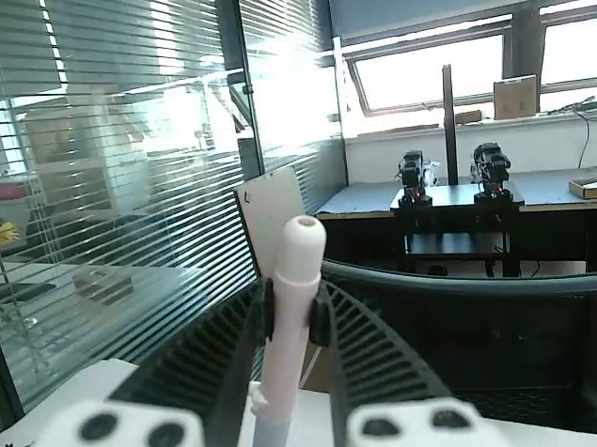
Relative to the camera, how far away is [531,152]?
1.644 meters

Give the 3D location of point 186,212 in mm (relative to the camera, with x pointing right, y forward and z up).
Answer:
(-274, 1047, 27)

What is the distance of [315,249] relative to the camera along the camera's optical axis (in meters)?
0.131

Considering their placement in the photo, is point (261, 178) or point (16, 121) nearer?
point (16, 121)

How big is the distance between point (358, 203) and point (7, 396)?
115.3cm

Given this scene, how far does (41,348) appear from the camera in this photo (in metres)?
0.746

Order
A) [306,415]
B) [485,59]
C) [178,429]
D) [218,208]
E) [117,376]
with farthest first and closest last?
[485,59] → [218,208] → [117,376] → [306,415] → [178,429]

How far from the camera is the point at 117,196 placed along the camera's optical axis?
0.875 metres

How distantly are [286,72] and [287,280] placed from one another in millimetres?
1397

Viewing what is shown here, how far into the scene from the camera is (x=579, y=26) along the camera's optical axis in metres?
1.524

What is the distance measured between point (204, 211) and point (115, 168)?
0.278 metres

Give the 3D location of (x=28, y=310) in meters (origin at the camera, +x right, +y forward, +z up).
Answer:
(-0.458, 0.734, -0.148)

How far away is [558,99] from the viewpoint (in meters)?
1.618

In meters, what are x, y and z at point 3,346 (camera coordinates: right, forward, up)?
(-0.475, 0.692, -0.199)

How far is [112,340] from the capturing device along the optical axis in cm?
87.0

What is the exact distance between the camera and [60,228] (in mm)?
778

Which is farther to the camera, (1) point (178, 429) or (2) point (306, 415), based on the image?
(2) point (306, 415)

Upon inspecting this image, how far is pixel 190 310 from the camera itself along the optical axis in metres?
1.060

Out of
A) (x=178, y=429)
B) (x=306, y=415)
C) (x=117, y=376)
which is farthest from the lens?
(x=117, y=376)

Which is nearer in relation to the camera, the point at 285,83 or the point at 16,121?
the point at 16,121

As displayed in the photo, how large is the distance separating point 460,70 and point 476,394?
139.4 cm

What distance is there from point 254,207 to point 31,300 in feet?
1.881

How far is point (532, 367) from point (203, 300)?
0.758m
